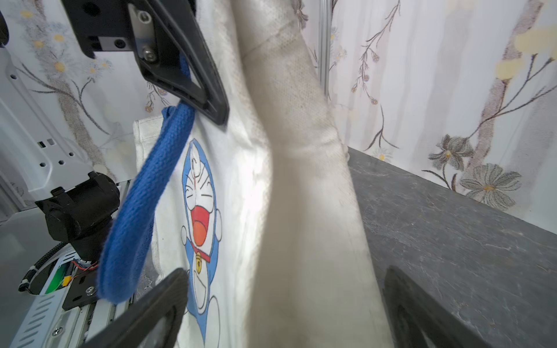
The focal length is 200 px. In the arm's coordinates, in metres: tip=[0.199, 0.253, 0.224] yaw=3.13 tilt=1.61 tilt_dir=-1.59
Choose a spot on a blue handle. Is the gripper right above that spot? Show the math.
Blue handle: at (135, 210)
Where the gripper would land: below the image
Offset right in the image ~ -0.083 m
Offset up in the image ~ 0.025 m
Image right, in the arm's axes = (cos(yaw), sin(yaw)) = (cos(3.13), sin(3.13)) = (-1.000, 0.012)
Image up, in the arm's axes = (-sin(yaw), cos(yaw)) = (-0.012, -1.000)
Move = offset right * image right + offset up * image up = -0.083 * (-1.000, 0.012) + 0.025 * (-0.012, -1.000) = (0.083, -0.026) m
Goal = tip + move = (0.199, 0.253) + (0.083, -0.026) = (0.282, 0.227) m
Distance to move = sqrt(0.083**2 + (-0.026)**2) = 0.087 m
Lined up (within 0.02 m)? 0.087 >= 0.02, so no
